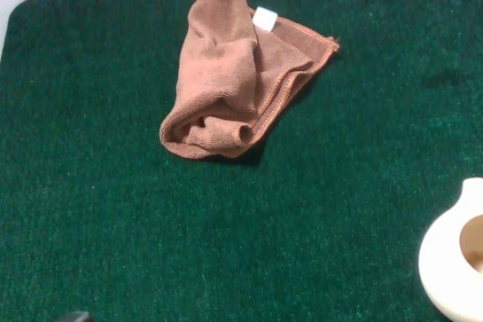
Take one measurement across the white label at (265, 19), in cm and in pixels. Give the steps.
True span ≈ 2.2 cm
Opposite edges: (254, 15), (275, 23)
Span in pixels = sqrt((275 - 254)^2 + (23 - 15)^2) = 22 px
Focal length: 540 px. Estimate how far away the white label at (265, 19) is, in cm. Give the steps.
Depth = focal length * true span / span in pixels = 540 * 2.2 / 22 = 54.0 cm
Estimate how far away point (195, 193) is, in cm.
44.0
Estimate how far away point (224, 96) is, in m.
0.434
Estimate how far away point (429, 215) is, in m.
0.414
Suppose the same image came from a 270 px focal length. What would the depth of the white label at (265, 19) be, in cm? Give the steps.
Depth = focal length * true span / span in pixels = 270 * 2.2 / 22 = 27.0 cm
